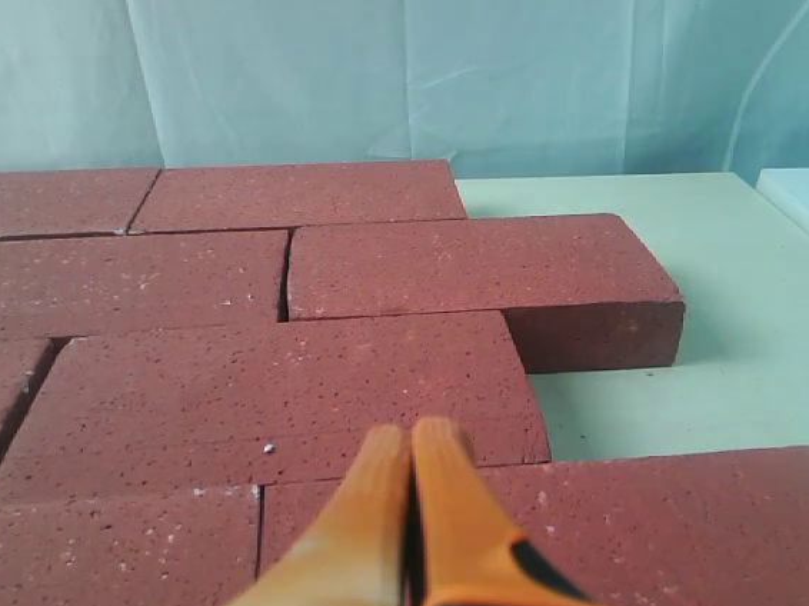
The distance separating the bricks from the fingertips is 0.240 meters.
